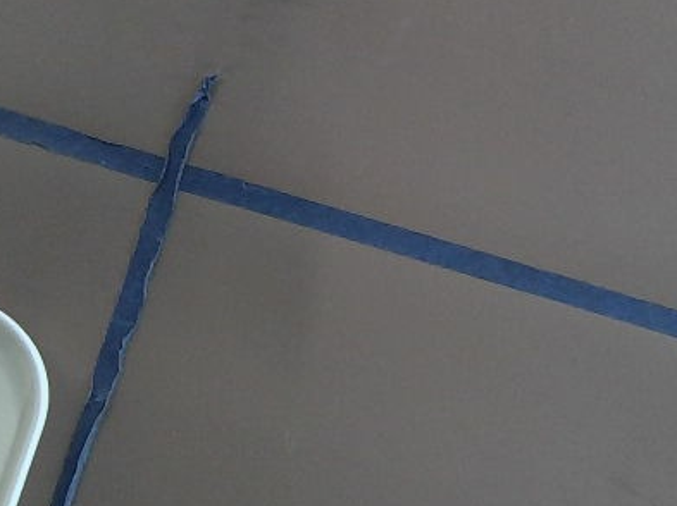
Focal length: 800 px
**Question:** How far does the spot at <448, 441> sit from the spot at <121, 339> in millimeters? Roughly is fine. Digits only.
**Answer:** 122

**Question:** Depth reading at the spot at <121, 339> in millimeters? Roughly is fine. Digits only.
**Answer:** 283

**Question:** What's the distance from my viewpoint to the spot at <546, 295> in millimeters? Roughly is fine. Digits only.
**Answer:** 296

**Question:** Estimate depth: the spot at <641, 40>. Report lengths in millimeters. Roughly is fine. Digits only.
**Answer:** 315

**Question:** Estimate the camera's range to the spot at <433, 307>. Report lengths in millimeters. Roughly is fine. Digits only.
**Answer:** 292

**Question:** What's the depth of the spot at <216, 353> in this frame in millimeters? Roughly is fine. Digits only.
**Answer:** 284

